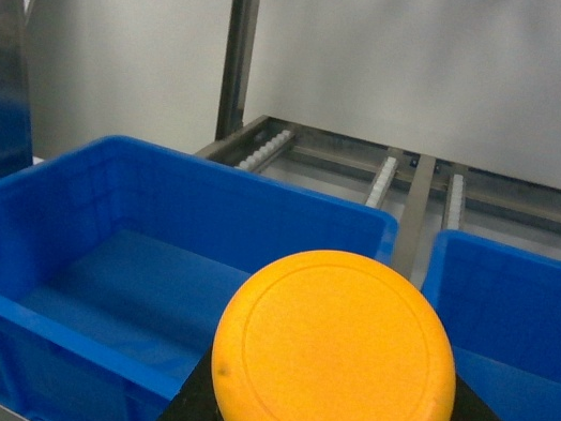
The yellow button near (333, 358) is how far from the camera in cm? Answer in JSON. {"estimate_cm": 6.2}
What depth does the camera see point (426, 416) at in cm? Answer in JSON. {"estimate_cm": 6.2}
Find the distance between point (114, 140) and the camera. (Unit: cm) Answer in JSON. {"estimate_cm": 59.8}
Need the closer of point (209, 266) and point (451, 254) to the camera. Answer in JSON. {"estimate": "point (451, 254)"}
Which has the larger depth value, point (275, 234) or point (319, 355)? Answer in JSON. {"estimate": "point (275, 234)"}
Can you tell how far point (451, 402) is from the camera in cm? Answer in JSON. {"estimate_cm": 6.4}
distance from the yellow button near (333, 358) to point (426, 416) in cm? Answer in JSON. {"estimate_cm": 1.6}
